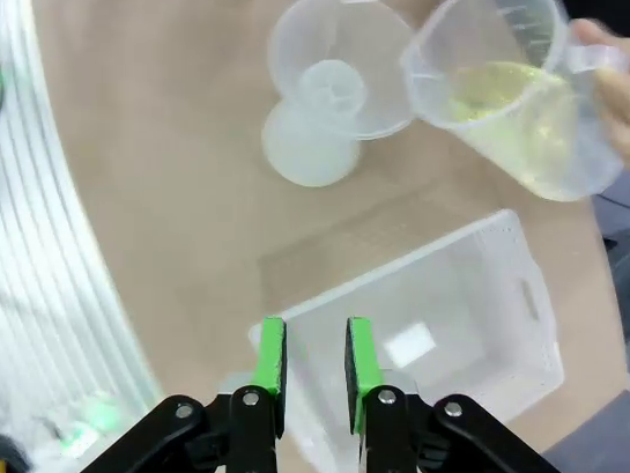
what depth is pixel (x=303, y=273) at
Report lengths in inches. Approx. 17.6 in
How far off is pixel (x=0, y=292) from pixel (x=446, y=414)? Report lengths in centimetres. Approx. 69.4 cm
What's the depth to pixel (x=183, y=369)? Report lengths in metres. Approx. 0.431 m
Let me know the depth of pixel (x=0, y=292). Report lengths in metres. Approx. 0.534 m
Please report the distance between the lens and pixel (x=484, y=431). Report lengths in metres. Approx. 0.089 m
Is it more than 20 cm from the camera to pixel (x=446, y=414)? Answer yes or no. No
